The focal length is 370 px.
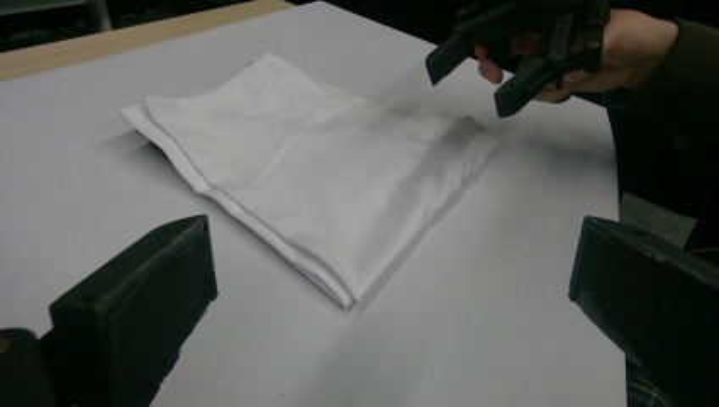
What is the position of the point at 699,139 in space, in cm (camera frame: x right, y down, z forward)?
(32.6, -6.1, 35.1)

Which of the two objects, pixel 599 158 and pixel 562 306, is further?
pixel 599 158

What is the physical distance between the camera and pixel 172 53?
40.1cm

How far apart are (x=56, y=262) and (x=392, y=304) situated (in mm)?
193

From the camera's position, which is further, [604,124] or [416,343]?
[604,124]

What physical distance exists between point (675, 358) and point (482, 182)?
276mm

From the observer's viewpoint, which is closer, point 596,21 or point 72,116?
point 596,21

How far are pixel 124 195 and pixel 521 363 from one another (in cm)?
27.4

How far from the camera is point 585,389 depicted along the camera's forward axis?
20.8 centimetres

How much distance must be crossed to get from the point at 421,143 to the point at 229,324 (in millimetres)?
223

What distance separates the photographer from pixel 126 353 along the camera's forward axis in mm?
59

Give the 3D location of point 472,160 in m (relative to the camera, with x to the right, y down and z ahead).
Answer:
(0.102, -0.040, 0.334)

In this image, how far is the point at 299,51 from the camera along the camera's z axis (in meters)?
0.46

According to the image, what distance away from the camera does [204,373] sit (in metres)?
0.18

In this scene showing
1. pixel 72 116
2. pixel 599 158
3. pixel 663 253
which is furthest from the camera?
pixel 599 158

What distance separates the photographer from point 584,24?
25.6 cm

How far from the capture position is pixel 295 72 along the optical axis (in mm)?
366

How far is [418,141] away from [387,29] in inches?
12.91

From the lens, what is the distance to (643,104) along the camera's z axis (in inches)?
13.48

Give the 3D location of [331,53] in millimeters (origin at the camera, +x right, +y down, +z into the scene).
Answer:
(-37, -194, 475)

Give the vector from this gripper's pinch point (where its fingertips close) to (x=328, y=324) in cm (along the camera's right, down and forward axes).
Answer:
(-2.7, 6.1, 9.4)

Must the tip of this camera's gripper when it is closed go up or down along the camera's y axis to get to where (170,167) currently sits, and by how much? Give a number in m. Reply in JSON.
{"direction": "up", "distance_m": 0.035}

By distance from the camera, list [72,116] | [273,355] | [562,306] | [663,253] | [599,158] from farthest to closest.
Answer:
[599,158]
[72,116]
[562,306]
[273,355]
[663,253]

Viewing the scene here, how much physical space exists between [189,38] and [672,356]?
50.4cm

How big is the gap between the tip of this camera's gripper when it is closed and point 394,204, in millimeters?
168

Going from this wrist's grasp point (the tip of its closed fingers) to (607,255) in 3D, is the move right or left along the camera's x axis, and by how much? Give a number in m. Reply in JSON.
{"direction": "right", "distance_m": 0.043}

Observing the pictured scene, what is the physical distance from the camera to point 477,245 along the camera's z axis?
27.5 cm
